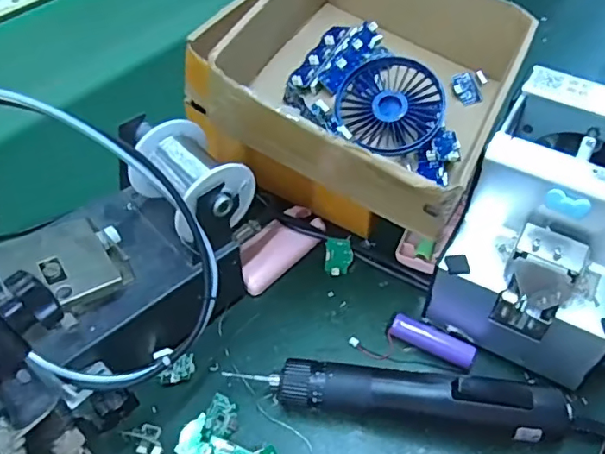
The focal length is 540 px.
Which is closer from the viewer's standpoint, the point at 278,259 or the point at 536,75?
the point at 536,75

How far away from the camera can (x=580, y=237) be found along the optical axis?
1.210 ft

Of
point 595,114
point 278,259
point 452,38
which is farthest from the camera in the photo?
point 452,38

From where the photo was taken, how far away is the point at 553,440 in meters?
0.376

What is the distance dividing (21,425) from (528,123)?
39.2 centimetres

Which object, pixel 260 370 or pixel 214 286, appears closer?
pixel 214 286

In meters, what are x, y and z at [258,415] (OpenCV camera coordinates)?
(-0.031, 0.137, 0.397)

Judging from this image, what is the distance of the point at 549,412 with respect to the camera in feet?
1.187

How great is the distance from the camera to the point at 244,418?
39.5 centimetres

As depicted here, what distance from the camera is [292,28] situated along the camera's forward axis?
1.561ft

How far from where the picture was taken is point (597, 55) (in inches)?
27.19

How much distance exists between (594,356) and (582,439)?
69 mm

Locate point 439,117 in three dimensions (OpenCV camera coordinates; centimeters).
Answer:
(11.0, -8.7, 42.5)

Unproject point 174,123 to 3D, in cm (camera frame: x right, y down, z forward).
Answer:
(-9.1, -7.4, 39.3)

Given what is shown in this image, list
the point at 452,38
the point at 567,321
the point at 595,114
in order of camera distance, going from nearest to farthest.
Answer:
the point at 567,321
the point at 595,114
the point at 452,38

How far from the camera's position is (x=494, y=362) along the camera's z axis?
419mm

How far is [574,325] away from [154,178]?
0.287 meters

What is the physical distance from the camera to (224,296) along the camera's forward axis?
426mm

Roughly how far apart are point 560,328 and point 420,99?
20.5 centimetres

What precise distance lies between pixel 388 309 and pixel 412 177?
0.492ft

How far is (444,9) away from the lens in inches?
24.08

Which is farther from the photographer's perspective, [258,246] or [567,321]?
[258,246]
